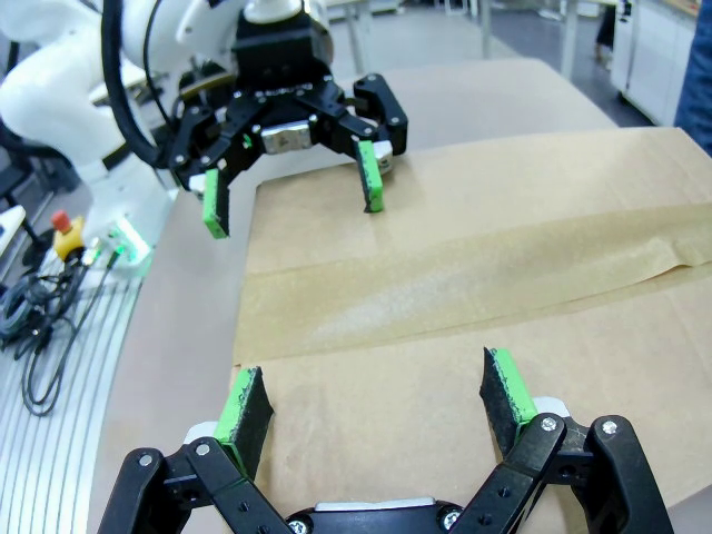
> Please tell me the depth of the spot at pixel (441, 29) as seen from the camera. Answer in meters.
3.139
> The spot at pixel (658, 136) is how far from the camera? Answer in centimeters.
23.8
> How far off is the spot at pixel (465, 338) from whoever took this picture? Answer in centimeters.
16.4
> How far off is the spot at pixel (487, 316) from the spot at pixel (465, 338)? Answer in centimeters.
1.5
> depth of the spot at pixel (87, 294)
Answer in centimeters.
58.7
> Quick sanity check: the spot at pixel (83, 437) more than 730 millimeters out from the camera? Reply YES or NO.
NO
